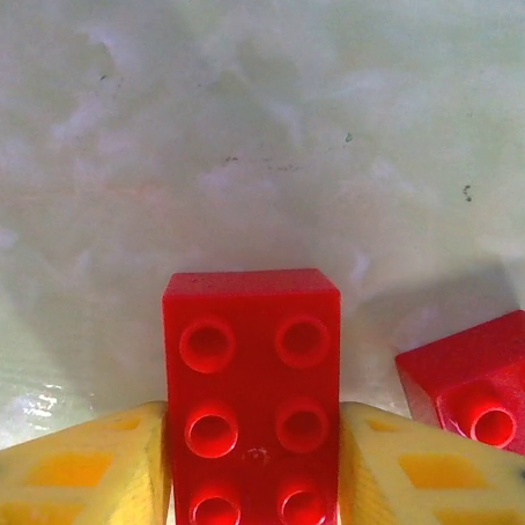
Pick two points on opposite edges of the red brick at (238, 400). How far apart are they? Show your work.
Physical span ≈ 3.1 cm
Opposite edges: (168, 400), (339, 400)
Span in pixels = 339 − 168 = 171 px
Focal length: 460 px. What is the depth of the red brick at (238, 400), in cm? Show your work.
Distance from the camera = focal length × physical span ÷ span in pixels = 460 × 3.1 ÷ 171 = 8.3 cm
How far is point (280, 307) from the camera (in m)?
0.080
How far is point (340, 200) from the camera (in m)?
0.097
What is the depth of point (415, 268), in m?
0.101
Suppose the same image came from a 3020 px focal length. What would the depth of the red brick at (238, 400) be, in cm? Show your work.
Distance from the camera = focal length × physical span ÷ span in pixels = 3020 × 3.1 ÷ 171 = 54.7 cm
